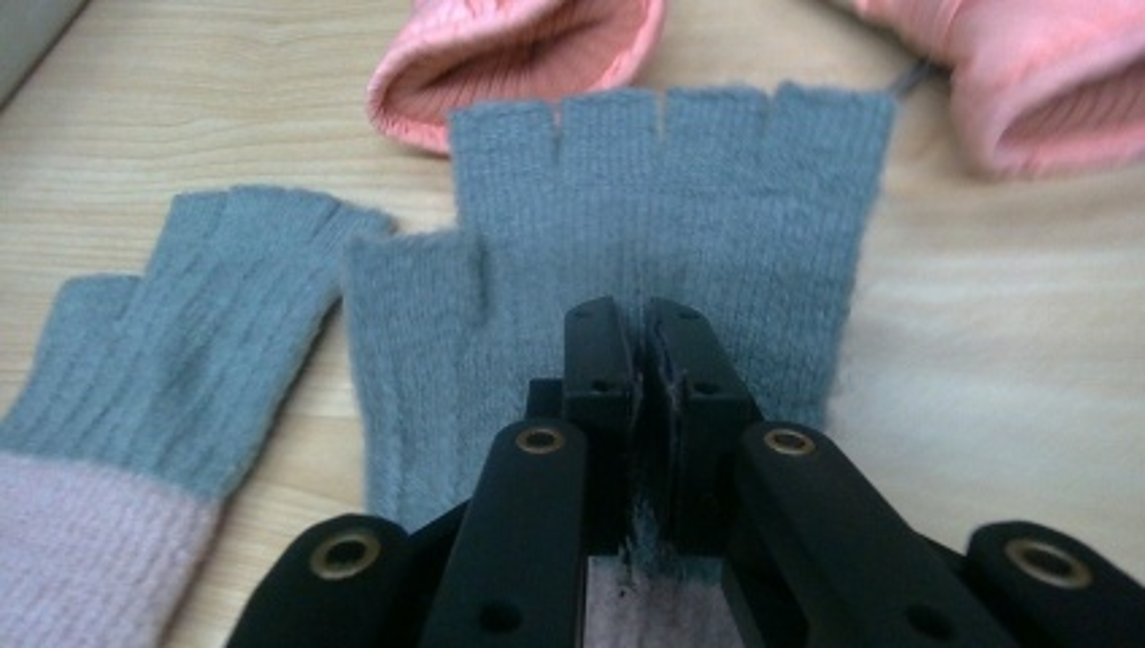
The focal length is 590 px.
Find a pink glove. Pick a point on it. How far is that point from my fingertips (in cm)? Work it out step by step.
Where the fingertips would meet: at (617, 357), depth ~ 11.2 cm
Pink glove: at (479, 49), depth ~ 17.8 cm
Ahead = object depth - fingertip depth = 17.8 - 11.2 = 6.6 cm
Right of the fingertips ~ -3.7 cm
Down from the fingertips ~ -9.0 cm
Total distance = sqrt(ahead**2 + right**2 + down**2) = sqrt(6.6**2 + (-3.7)**2 + (-9.0)**2) = 11.8 cm
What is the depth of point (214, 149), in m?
0.241
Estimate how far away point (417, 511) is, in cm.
14.0
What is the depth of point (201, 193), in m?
0.221
